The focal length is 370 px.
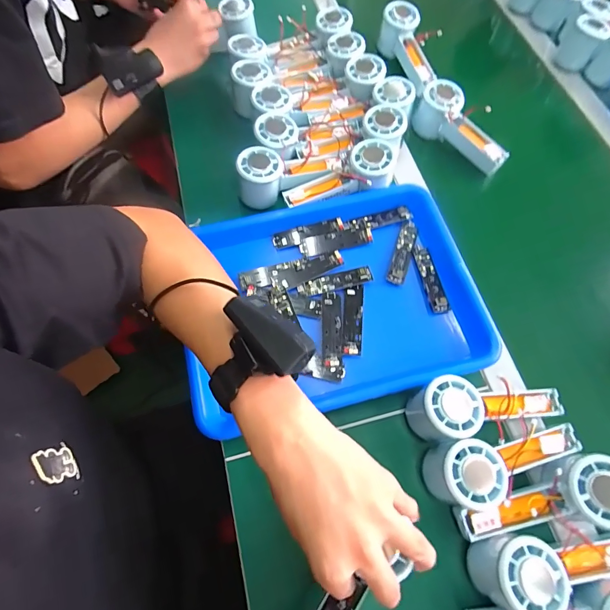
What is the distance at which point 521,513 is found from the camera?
13.38 inches

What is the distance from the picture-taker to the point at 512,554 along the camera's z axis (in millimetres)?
305

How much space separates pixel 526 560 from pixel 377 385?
185 mm

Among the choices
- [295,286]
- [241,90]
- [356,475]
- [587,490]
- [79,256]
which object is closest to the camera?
[356,475]

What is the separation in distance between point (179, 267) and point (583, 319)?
0.981m

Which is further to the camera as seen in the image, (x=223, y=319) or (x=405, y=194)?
(x=405, y=194)

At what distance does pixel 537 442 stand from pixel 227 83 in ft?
2.220

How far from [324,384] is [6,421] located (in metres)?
0.278

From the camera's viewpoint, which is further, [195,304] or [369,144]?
[369,144]

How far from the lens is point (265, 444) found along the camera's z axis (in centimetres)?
26.2

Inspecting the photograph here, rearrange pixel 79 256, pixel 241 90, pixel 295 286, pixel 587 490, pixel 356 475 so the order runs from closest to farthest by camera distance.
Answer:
pixel 356 475 < pixel 79 256 < pixel 587 490 < pixel 295 286 < pixel 241 90

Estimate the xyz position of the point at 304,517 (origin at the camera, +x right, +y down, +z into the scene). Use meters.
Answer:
(0.000, 0.139, 0.243)

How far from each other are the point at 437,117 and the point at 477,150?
0.077m

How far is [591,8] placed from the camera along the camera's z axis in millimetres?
613

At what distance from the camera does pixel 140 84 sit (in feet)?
1.630

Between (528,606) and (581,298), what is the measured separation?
81.6 cm

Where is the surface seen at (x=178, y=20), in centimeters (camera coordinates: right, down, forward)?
(-17.8, -40.1, 52.2)

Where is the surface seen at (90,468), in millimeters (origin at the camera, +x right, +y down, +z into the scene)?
(-162, 123, 280)

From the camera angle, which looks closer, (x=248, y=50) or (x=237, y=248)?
(x=237, y=248)

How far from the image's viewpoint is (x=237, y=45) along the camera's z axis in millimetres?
567

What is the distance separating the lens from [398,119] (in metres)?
0.494

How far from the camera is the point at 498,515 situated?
13.26 inches

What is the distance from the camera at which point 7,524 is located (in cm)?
18.9
